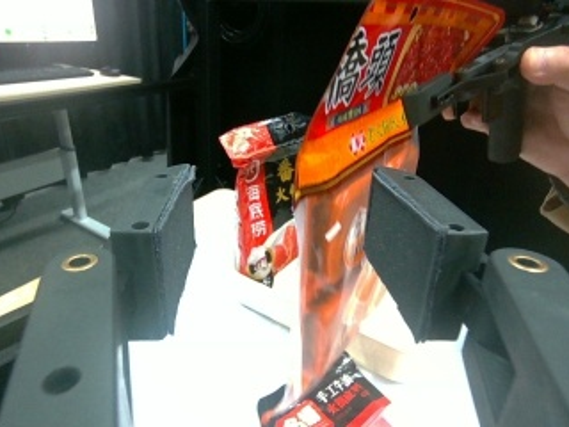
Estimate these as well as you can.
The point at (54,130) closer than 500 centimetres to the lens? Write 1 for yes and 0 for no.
1
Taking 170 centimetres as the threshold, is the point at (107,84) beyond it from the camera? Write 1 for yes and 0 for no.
0
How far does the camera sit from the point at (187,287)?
48 centimetres.
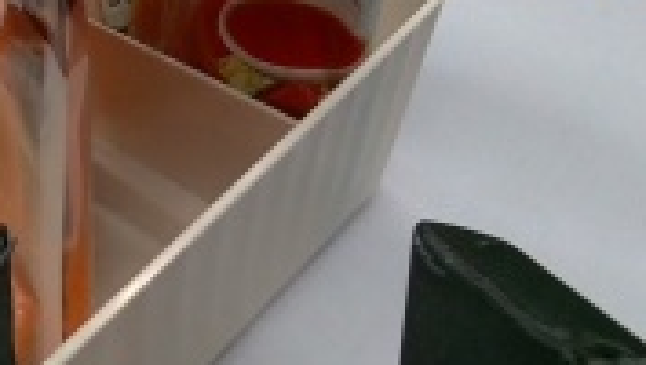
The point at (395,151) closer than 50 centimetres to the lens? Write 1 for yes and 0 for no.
1
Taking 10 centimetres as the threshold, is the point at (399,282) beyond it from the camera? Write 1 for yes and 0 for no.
1
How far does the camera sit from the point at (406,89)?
26 centimetres.
